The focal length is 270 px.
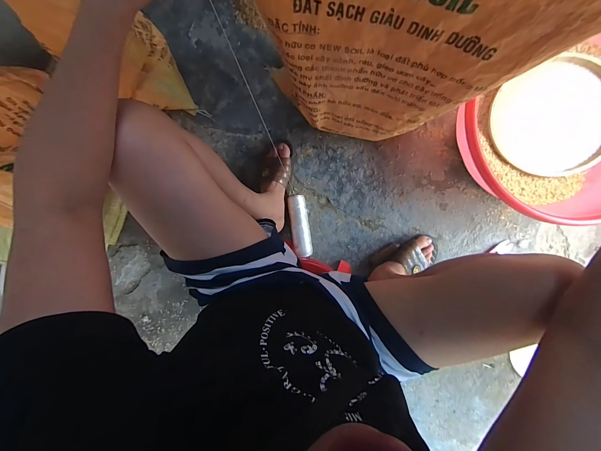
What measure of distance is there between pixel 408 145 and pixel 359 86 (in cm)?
29.0

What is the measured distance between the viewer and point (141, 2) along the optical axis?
0.245 m

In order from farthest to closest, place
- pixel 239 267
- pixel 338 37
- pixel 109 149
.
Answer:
1. pixel 239 267
2. pixel 338 37
3. pixel 109 149

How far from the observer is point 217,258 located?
1.365 ft

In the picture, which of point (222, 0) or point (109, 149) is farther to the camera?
point (222, 0)

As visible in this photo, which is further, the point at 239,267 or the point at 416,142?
the point at 416,142

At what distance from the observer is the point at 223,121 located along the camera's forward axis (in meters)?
0.695

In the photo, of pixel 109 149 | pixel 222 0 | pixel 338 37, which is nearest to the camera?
pixel 109 149

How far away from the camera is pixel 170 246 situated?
37.7cm

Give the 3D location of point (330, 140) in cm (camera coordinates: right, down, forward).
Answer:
(7.8, -21.8, 69.3)

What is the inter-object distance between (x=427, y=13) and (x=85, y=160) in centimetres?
39.8

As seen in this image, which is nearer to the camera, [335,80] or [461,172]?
[335,80]

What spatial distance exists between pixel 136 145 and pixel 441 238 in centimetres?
69.4

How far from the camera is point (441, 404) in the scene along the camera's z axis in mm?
749

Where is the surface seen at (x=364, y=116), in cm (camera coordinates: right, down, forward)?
(12.7, -21.6, 53.6)

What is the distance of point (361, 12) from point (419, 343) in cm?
44.4

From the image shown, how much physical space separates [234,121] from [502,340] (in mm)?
685

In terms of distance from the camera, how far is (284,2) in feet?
1.069

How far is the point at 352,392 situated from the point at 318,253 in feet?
1.504

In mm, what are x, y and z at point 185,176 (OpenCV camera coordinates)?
(-146, -63, 344)

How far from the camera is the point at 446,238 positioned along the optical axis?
0.706m

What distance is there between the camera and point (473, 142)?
541 mm

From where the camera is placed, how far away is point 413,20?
32.0cm
